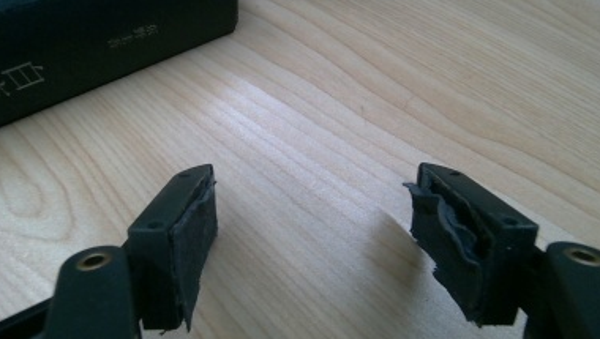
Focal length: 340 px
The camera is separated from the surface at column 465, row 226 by 0.073 m.
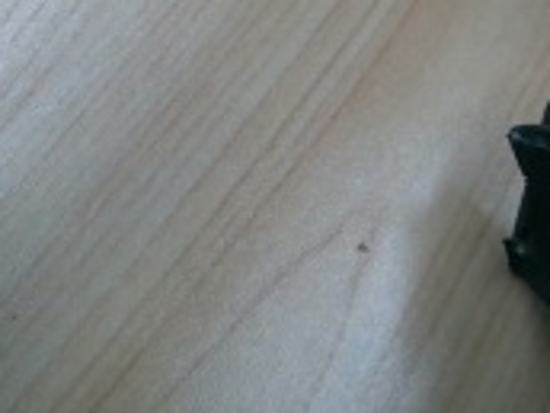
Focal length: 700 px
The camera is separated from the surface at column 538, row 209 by 0.089 m.
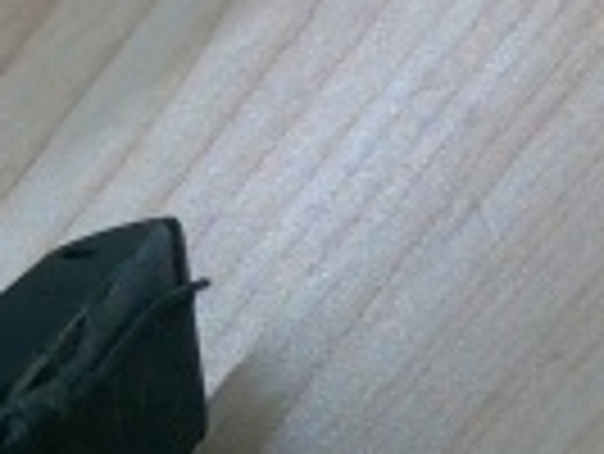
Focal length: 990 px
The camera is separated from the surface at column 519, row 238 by 0.108 m.
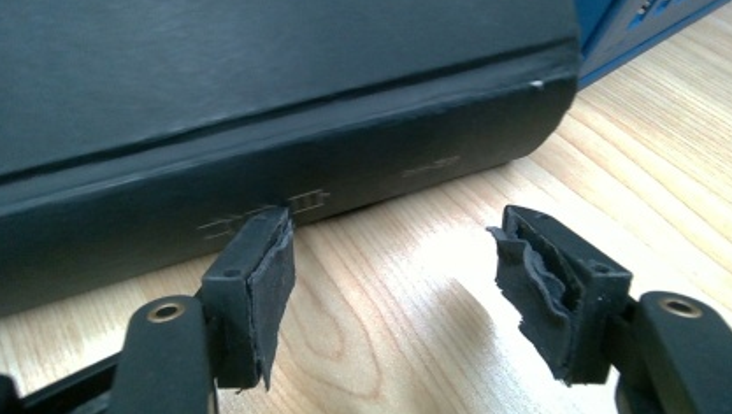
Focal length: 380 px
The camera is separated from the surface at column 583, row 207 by 0.134 m.
